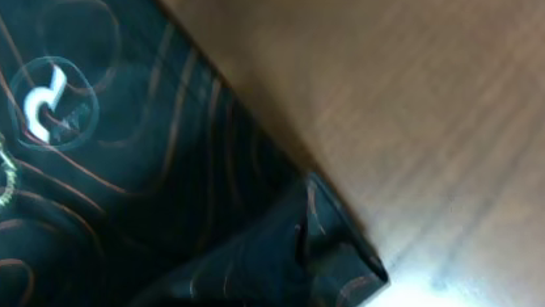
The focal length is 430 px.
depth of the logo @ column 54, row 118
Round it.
0.20 metres

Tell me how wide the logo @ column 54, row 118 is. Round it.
0.04 metres

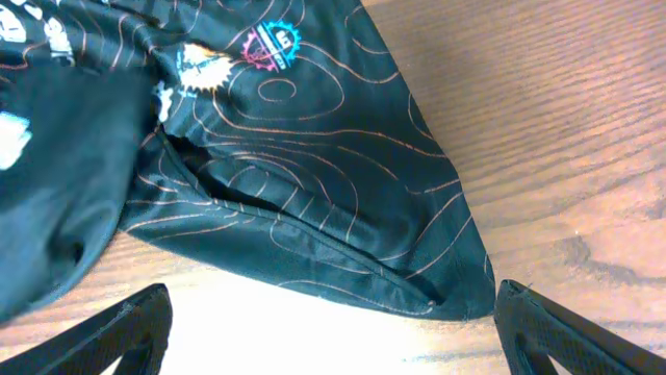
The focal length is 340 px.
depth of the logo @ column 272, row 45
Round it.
0.23 metres

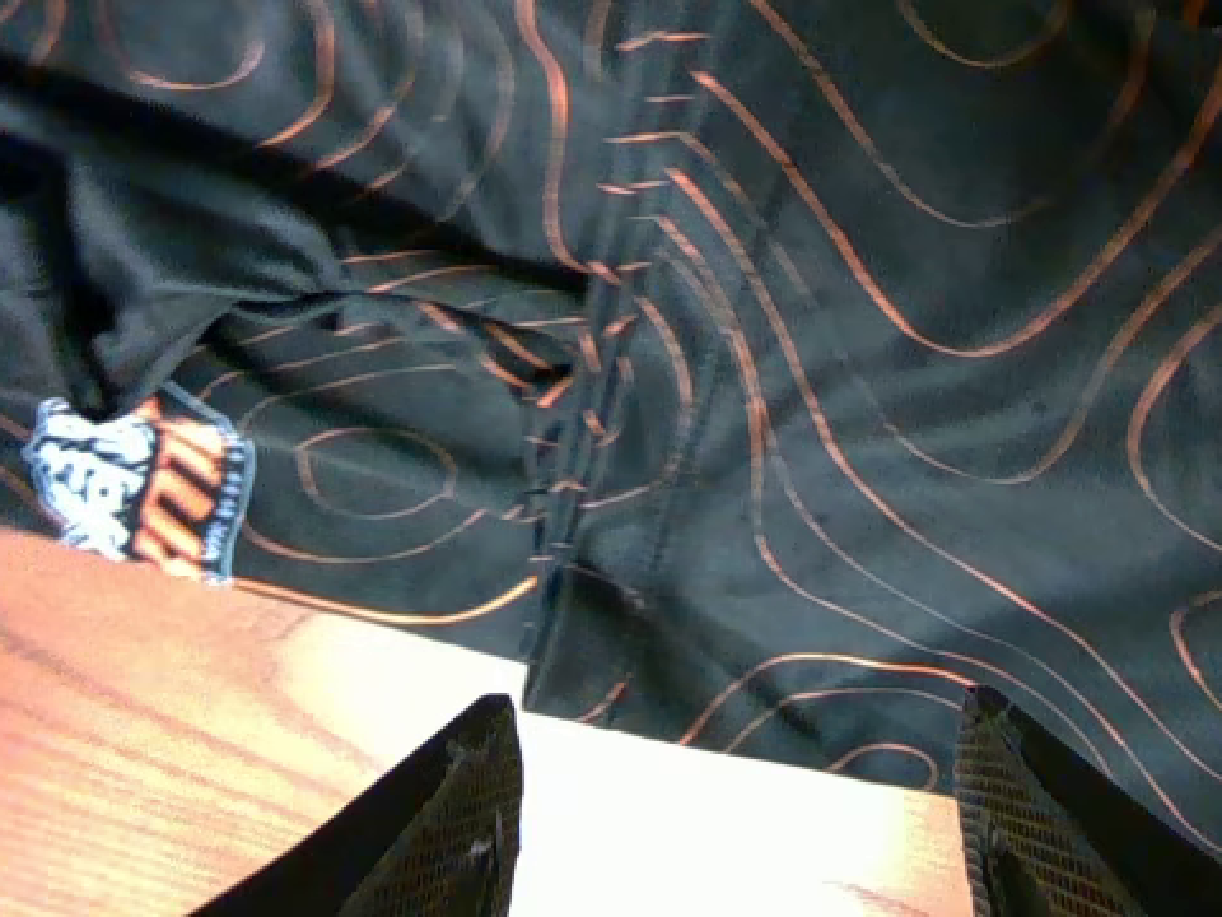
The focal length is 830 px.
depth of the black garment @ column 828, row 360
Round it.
0.17 metres

